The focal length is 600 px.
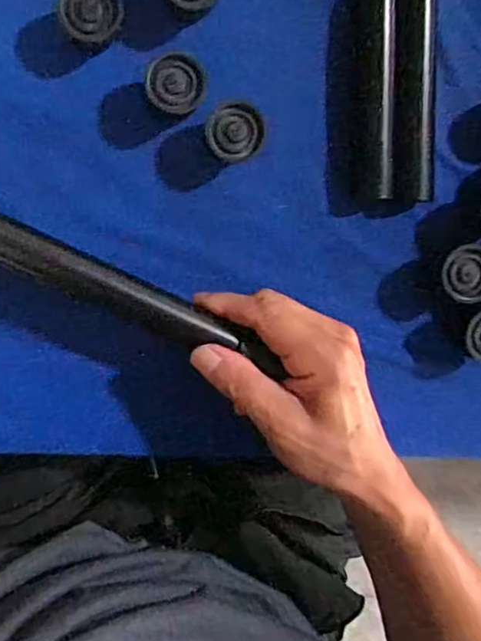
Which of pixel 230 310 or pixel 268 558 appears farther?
pixel 268 558

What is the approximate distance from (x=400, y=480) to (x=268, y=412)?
0.318 feet

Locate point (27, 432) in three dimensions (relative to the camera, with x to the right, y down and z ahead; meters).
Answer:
(-0.139, 0.072, 0.384)

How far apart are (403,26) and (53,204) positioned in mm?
237

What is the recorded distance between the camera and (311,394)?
325 millimetres

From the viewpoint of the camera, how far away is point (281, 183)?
0.38 metres

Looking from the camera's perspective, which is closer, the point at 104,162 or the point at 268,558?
the point at 104,162

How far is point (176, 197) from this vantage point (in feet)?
1.21

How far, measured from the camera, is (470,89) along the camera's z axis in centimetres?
38.2

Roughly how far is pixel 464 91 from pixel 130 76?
8.24 inches

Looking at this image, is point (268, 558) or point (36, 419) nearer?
point (36, 419)

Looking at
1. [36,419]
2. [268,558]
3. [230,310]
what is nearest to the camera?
[230,310]

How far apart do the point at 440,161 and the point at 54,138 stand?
0.24 m

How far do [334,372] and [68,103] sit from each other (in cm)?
22.2

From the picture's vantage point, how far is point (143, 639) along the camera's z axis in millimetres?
354

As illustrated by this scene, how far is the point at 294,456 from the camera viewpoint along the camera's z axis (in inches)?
13.11

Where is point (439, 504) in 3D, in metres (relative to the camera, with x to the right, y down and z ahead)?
(0.397, 0.369, 1.279)

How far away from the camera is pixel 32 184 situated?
35.8 cm

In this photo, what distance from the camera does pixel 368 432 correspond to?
13.45 inches

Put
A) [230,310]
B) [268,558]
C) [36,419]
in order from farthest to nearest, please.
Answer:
1. [268,558]
2. [36,419]
3. [230,310]

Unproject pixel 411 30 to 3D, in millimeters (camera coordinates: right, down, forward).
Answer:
(101, -174, 357)

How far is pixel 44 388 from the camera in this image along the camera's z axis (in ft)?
1.26

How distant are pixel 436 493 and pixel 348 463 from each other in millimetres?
1022
